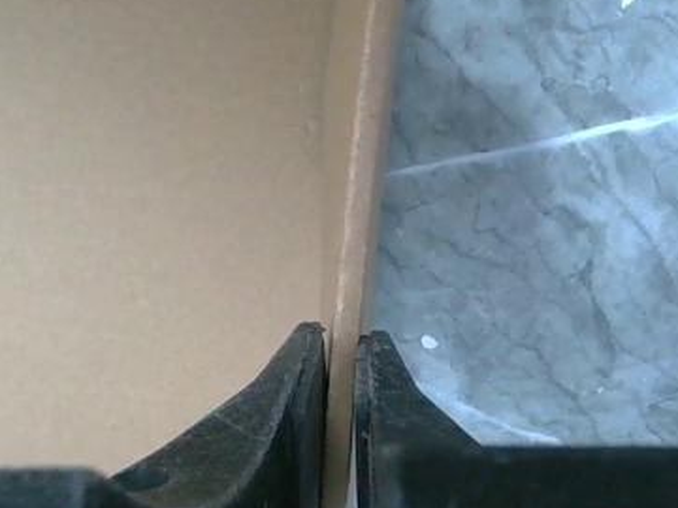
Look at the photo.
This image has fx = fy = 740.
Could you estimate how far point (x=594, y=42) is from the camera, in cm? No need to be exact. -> 19
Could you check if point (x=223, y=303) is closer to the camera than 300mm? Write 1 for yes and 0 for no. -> 1
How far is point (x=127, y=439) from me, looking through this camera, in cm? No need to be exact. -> 20
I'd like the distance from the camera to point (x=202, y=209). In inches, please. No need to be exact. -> 8
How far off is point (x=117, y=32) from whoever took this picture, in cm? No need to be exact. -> 20
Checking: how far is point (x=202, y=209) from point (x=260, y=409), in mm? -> 107
